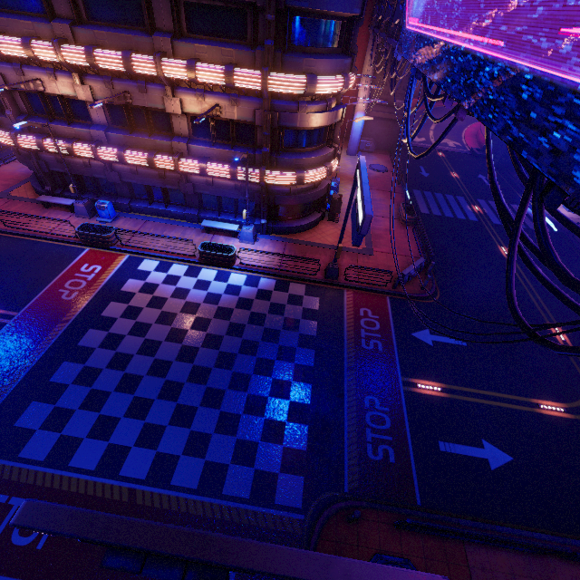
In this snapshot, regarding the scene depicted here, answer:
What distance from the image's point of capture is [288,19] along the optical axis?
510 inches

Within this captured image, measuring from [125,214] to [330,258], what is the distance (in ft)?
49.0

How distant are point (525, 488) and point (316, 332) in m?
10.1

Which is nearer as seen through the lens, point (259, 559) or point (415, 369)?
point (259, 559)

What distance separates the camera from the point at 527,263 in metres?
5.50

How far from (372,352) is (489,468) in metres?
6.21

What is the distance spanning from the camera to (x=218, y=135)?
56.7 ft

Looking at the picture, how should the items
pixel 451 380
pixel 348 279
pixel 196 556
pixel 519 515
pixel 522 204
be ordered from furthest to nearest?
1. pixel 348 279
2. pixel 451 380
3. pixel 519 515
4. pixel 522 204
5. pixel 196 556

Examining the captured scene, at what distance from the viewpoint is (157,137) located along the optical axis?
17359mm

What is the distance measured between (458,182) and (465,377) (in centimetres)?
2504

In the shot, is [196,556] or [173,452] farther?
[173,452]

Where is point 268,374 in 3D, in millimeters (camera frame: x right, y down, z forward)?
(-971, 3865, 13227)

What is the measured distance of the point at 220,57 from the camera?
14.1 metres

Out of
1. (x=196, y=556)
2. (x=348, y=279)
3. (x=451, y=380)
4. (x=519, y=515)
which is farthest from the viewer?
(x=348, y=279)

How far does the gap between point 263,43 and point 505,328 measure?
64.6 feet

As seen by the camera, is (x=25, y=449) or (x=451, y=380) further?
(x=451, y=380)

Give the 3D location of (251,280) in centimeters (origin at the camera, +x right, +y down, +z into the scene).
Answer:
(-232, -57, 1748)

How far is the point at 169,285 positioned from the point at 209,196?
7.29 m

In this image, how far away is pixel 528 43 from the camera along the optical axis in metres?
3.65

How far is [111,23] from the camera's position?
46.8 feet

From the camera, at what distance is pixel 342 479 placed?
10.5m

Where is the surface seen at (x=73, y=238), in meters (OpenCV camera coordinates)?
(-13.73, -3.25, 18.42)

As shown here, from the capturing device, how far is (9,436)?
34.7ft
